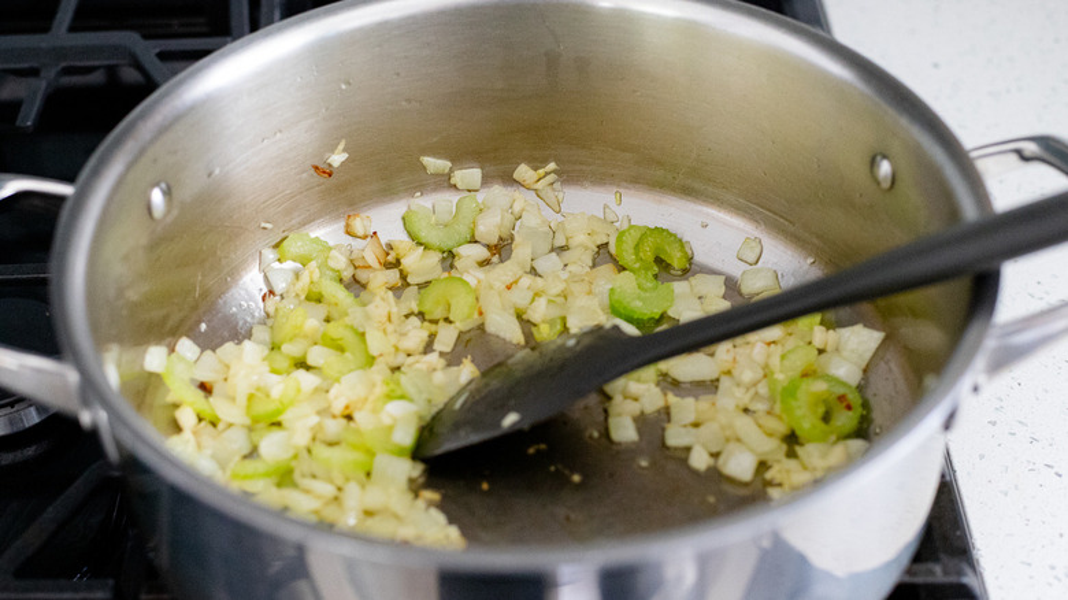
How wide should I open the fingers to get around the chopped celery at (820, 407)? Answer: 2.5 centimeters
Estimate the distance from the camera to the chopped celery at (820, 407). Answer: 46.8 centimeters
